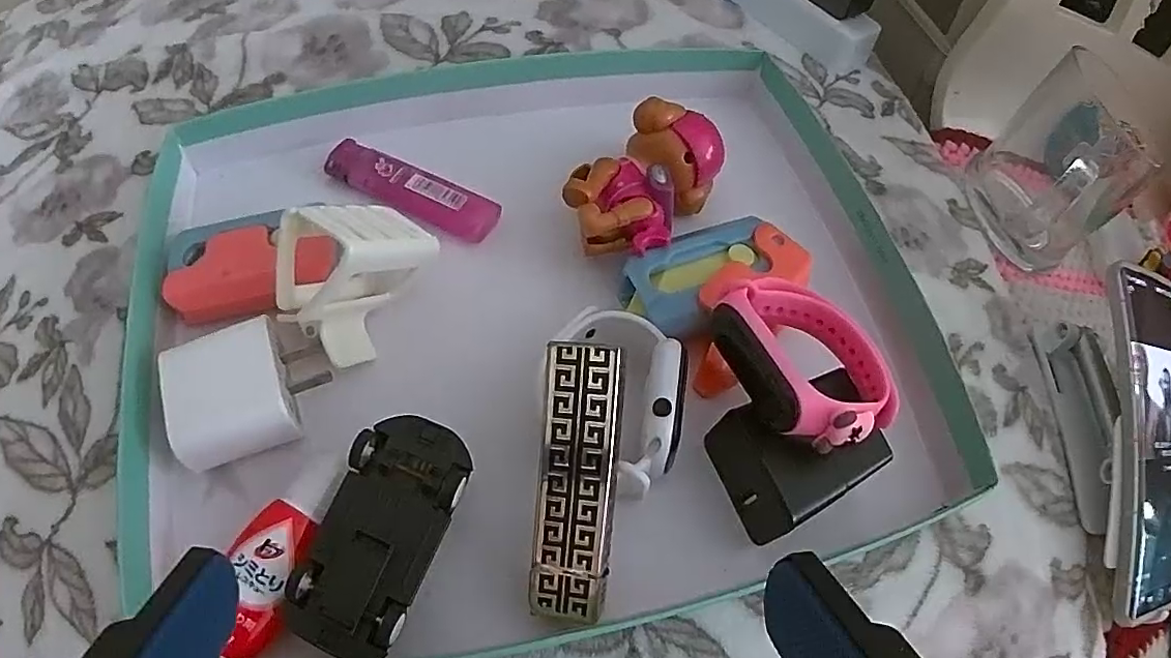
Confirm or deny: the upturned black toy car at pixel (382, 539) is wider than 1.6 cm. Yep
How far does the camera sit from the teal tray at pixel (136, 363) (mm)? 202
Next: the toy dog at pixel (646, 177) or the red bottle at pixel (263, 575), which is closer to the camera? red bottle
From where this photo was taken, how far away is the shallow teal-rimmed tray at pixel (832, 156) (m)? 0.245
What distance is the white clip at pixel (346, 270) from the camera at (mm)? 185
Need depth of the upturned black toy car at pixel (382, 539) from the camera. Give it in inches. 6.9
